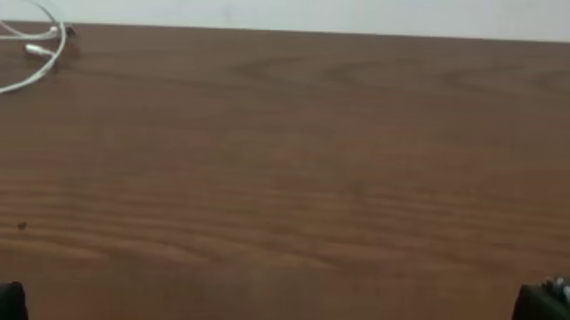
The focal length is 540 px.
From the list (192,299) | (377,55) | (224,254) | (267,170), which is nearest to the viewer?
(192,299)

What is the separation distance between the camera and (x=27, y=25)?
587 mm

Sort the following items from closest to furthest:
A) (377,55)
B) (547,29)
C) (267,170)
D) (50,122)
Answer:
(267,170), (50,122), (377,55), (547,29)

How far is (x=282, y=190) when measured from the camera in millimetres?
379

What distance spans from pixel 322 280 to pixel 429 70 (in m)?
0.30

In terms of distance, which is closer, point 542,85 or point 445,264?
point 445,264

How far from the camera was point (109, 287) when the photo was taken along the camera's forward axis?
304 millimetres

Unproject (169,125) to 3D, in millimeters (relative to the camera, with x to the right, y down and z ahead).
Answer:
(-94, -28, 438)

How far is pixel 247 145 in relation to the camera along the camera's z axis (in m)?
0.42

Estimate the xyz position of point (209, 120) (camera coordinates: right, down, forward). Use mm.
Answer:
(-63, -33, 447)

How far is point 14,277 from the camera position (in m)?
0.31

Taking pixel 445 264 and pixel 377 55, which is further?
pixel 377 55

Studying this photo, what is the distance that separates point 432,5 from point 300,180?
310 mm

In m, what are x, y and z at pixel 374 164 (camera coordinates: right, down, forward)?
(0.066, 0.003, 0.409)

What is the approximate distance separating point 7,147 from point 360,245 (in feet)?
0.89

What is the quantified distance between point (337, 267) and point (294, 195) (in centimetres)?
6.8

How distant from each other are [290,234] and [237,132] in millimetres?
121

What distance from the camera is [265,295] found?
0.999 ft

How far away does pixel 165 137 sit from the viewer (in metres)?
0.42

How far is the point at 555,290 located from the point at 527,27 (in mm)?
578

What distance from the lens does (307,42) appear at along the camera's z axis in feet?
1.90

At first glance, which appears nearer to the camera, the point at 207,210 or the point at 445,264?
the point at 445,264

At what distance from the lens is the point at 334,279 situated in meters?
0.32
